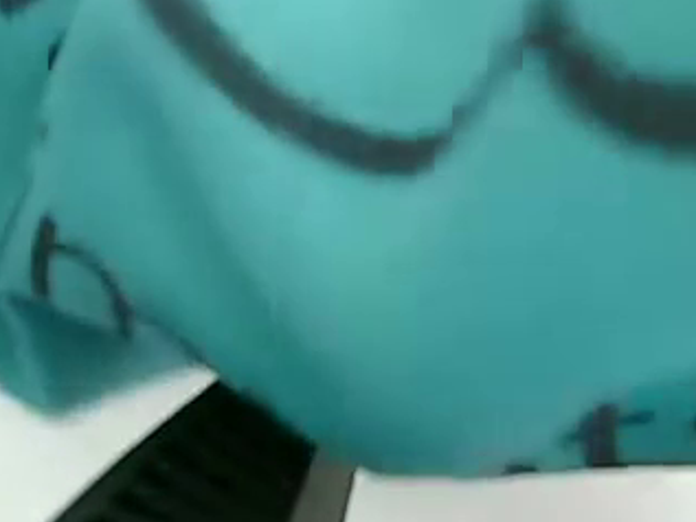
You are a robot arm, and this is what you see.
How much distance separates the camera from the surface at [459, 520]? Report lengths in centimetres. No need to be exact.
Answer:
20 cm.
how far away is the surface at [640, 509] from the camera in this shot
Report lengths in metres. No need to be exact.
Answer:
0.19 m.
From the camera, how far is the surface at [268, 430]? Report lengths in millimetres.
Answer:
106 mm.
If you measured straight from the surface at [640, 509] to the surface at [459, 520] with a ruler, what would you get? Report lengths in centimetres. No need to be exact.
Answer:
3 cm.
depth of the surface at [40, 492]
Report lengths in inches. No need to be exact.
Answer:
8 in.
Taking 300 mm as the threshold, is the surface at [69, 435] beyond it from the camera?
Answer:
Nope.
